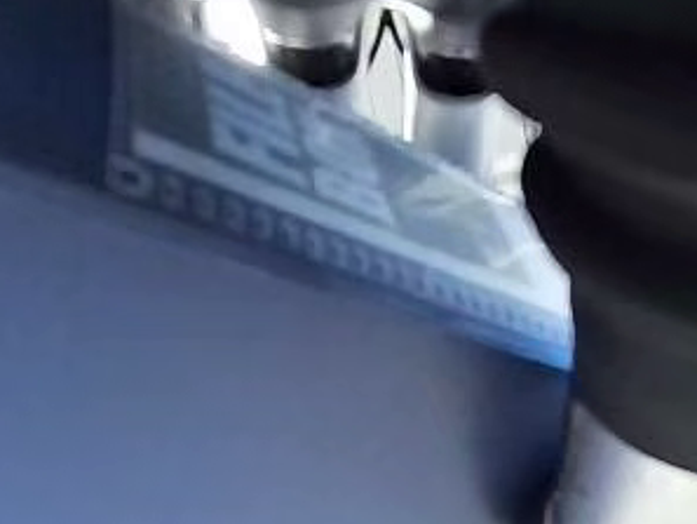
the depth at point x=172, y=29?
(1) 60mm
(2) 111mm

(2) 111mm

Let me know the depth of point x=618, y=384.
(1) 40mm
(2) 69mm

(2) 69mm

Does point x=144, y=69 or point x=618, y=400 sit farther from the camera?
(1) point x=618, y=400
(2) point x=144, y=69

(2) point x=144, y=69

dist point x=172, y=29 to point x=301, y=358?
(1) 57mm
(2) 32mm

(1) 57mm

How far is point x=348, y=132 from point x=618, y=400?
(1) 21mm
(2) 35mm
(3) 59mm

(3) 59mm

